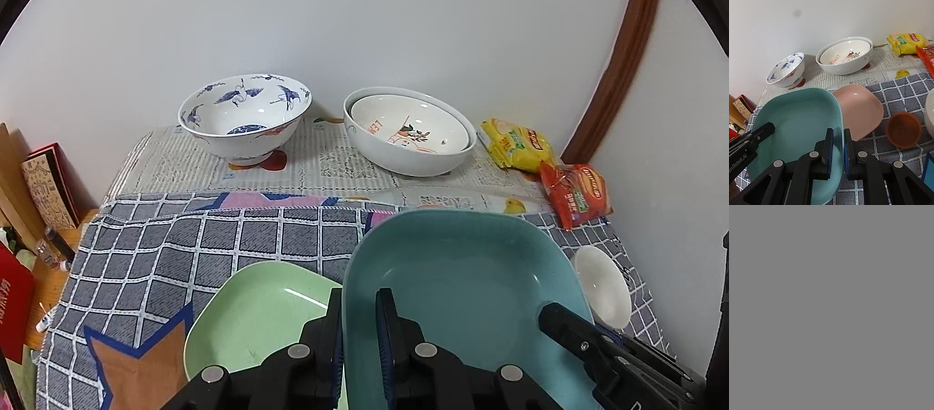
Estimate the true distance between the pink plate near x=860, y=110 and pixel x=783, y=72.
15.4 inches.
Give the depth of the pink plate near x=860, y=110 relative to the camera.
10.3 inches.
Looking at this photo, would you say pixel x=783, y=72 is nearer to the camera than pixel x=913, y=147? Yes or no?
No.
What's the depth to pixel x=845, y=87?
11.6 inches.
